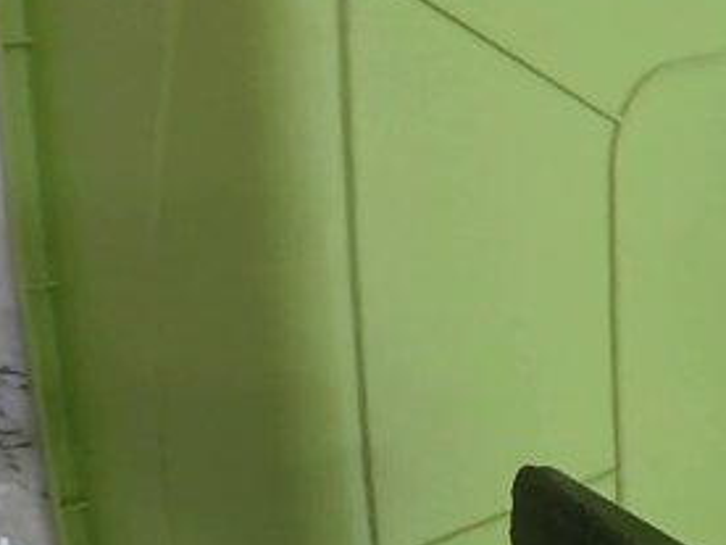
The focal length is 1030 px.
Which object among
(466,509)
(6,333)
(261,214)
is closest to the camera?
(261,214)

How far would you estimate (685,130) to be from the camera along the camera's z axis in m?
0.23

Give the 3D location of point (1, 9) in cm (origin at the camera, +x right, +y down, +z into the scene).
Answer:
(-7.6, -5.5, 21.3)

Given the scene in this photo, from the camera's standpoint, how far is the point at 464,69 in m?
0.19

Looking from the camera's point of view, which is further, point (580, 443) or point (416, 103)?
point (580, 443)

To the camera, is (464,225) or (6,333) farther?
(6,333)

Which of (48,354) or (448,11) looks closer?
(448,11)

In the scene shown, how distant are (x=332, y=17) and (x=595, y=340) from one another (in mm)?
88

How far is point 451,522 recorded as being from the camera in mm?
195

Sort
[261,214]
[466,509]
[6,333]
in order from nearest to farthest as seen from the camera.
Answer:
[261,214], [466,509], [6,333]

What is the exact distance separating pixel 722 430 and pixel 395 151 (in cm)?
11.3

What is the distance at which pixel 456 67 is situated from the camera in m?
0.19

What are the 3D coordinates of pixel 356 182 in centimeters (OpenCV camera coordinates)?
(-0.1, -1.5, 17.5)

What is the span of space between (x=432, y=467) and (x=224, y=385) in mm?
41

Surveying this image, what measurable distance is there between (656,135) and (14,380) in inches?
5.75

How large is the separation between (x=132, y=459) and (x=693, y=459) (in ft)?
0.41

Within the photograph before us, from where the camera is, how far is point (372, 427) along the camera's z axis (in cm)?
18.1

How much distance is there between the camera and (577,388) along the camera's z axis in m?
0.21

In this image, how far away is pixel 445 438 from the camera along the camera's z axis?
0.19m

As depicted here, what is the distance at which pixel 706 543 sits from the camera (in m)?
0.24

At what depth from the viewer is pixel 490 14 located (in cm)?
19.0

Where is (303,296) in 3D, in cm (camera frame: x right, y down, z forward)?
(-1.0, 0.4, 17.3)

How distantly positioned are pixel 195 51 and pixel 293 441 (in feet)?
0.23
